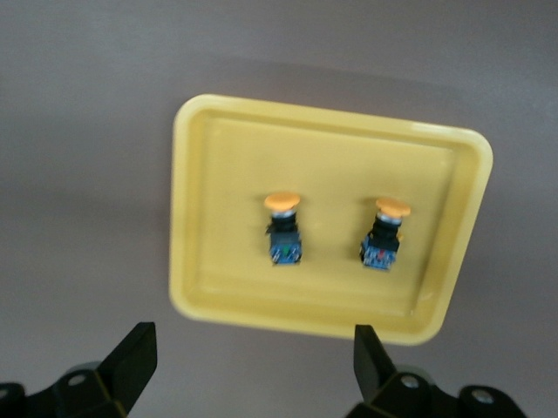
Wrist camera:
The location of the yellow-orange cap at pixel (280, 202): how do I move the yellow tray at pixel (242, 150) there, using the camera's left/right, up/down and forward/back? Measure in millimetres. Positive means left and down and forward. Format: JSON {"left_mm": -42, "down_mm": 60, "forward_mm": -16}
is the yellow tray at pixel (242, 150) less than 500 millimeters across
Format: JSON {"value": true}
